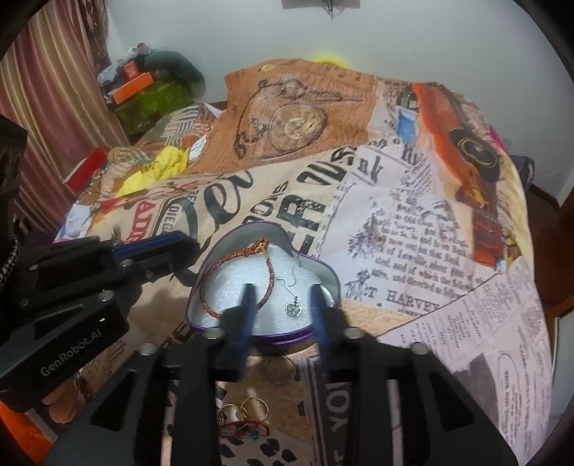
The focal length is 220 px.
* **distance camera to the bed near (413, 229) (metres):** 0.18
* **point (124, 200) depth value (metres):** 0.31
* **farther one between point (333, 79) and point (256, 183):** point (333, 79)
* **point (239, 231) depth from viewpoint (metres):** 0.18
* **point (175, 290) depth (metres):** 0.19
